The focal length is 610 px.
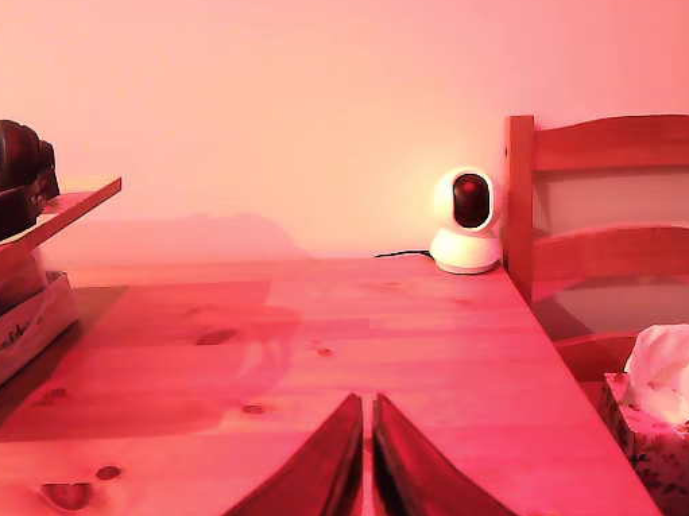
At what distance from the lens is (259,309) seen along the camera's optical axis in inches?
26.45

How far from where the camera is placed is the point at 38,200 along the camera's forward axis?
49.9 cm

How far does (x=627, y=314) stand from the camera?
84.3 cm

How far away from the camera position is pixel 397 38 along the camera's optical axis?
0.748 meters

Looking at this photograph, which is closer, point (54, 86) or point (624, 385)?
point (624, 385)

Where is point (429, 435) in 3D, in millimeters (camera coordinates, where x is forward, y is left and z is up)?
(437, -61, -129)

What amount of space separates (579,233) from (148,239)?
1.841 ft

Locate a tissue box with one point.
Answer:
(662,429)

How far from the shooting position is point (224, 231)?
2.666ft

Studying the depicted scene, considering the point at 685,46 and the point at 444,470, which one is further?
the point at 685,46

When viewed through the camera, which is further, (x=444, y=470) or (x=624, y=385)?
(x=624, y=385)

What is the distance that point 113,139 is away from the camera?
770mm

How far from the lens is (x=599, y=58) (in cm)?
76.2

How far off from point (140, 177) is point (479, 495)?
0.764 m

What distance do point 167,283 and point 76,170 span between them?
185mm

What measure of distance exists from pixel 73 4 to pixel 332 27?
295 millimetres

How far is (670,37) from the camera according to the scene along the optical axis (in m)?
0.755

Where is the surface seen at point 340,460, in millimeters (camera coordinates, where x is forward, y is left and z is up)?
(98, 1, -33)
